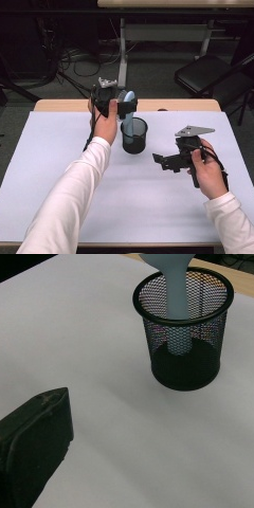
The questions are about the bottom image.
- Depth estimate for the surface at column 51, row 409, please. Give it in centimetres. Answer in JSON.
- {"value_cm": 7.2}
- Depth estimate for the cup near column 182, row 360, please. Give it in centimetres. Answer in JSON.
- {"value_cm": 21.6}
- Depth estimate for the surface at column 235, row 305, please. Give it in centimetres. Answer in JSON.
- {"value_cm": 32.1}
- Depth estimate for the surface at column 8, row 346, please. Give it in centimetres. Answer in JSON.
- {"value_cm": 36.6}
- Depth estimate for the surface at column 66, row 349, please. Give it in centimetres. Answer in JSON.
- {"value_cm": 33.5}
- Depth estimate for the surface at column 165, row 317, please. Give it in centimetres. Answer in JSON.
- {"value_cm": 24.9}
